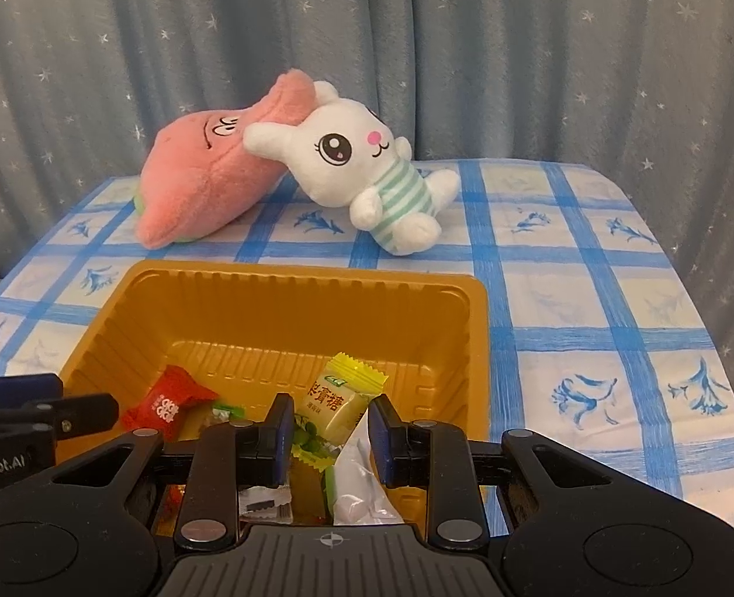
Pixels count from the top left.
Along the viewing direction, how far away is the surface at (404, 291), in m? 0.28 meters.
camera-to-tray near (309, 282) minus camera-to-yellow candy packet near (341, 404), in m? 0.15 meters.
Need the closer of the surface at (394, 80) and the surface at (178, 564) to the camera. The surface at (178, 564).
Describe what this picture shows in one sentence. A dark two-fingered gripper reaches over a golden-brown tray of wrapped snacks on a blue and white tablecloth, with two plush toys lying behind it in front of a starry curtain.
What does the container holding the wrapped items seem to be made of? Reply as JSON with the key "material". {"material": "plastic"}
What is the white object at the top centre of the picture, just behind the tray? A plush bunny toy
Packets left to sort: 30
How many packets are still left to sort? 30 packets
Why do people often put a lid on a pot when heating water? A lid traps heat and steam, so the water boils faster.
